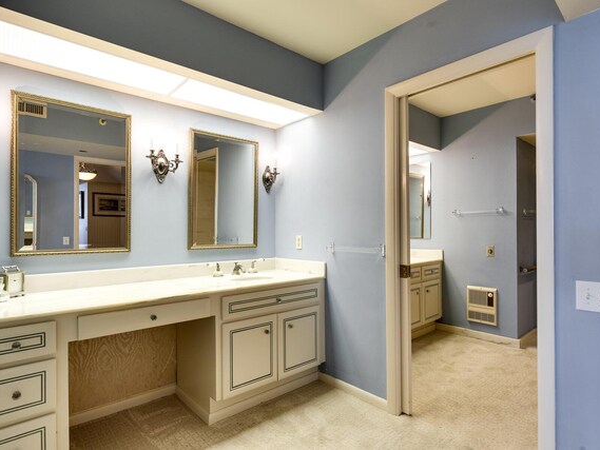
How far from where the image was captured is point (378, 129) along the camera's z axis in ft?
7.94

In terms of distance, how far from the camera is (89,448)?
194 centimetres

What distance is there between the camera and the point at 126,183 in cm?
240

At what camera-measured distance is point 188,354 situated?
8.04 ft

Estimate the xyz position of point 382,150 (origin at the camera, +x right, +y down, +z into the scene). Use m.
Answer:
(0.59, -0.54, 2.40)

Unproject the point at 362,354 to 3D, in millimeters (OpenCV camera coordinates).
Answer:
(468, 976, 2505)

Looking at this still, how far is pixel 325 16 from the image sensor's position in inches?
85.6

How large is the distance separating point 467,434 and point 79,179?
2.98 meters

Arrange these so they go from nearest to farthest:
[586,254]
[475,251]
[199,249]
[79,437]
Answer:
[586,254]
[79,437]
[199,249]
[475,251]

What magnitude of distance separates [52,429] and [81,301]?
1.96ft

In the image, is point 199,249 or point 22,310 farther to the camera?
point 199,249

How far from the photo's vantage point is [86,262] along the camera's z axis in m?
2.23

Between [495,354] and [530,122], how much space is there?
2459mm

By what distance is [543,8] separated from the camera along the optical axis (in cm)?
162

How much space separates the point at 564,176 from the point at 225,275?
2350 mm

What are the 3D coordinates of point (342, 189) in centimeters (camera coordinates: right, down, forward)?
(34, -29, 267)

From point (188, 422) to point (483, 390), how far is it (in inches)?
87.6

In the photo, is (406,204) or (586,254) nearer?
(586,254)

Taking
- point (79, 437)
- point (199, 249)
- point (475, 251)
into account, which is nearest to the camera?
point (79, 437)

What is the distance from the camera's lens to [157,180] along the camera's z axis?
8.34 ft

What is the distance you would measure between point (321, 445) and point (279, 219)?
6.20 feet

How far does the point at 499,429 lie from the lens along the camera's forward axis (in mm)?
2107

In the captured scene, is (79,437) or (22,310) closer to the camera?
(22,310)
